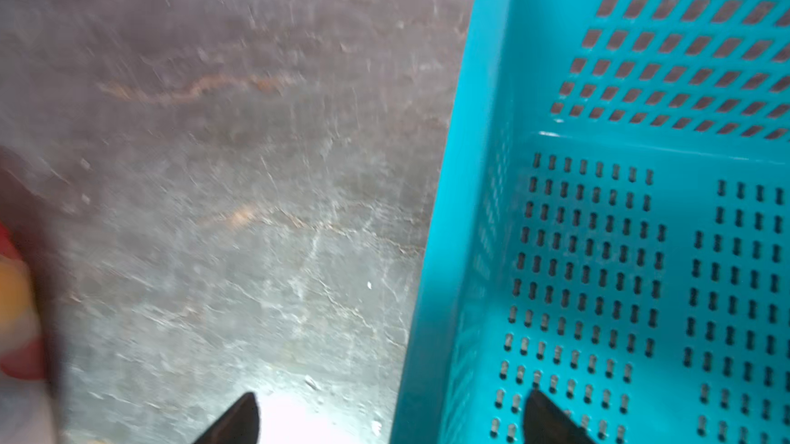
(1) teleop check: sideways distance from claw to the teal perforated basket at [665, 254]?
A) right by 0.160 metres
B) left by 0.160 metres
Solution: A)
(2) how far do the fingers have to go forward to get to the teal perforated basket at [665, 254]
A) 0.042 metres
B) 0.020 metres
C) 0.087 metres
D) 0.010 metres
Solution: C)
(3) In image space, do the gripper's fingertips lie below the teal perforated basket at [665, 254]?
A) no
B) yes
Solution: B)
